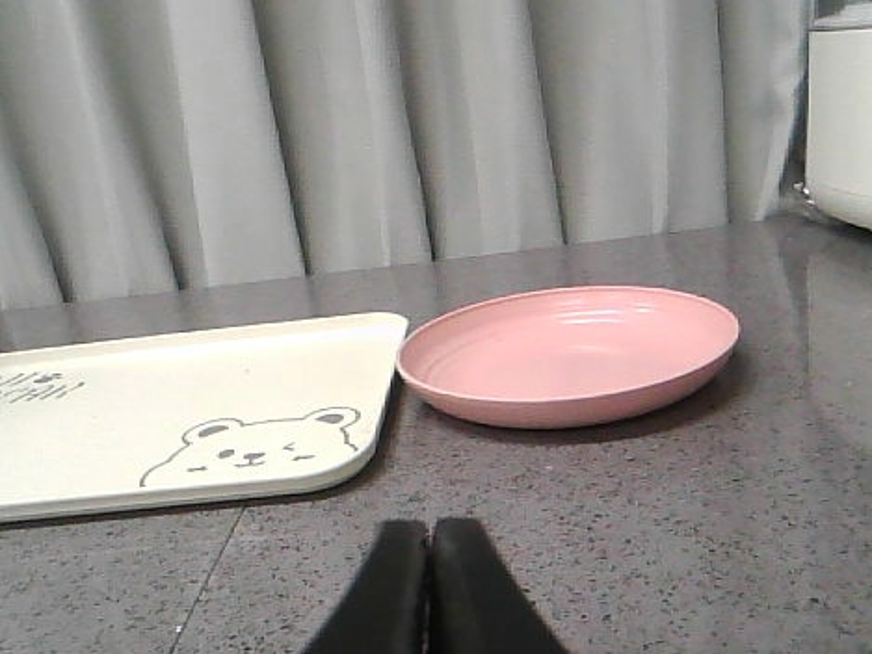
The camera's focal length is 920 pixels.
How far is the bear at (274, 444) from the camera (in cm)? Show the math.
Actual span ≈ 10.1 cm
Opposite edges: (170, 456), (350, 437)
Span in pixels = √((350 - 170)² + (456 - 437)²) = 181 px
Depth = focal length · actual span / span in pixels = 920 · 10.1 / 181 = 51.3 cm
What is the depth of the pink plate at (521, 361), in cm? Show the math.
Actual span ≈ 18.8 cm
Opposite edges: (401, 374), (735, 340)
Span in pixels = √((735 - 401)² + (374 - 340)²) = 336 px
Depth = focal length · actual span / span in pixels = 920 · 18.8 / 336 = 51.5 cm
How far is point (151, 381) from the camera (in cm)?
63.7
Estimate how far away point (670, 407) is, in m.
0.491
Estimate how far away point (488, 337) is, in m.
0.607
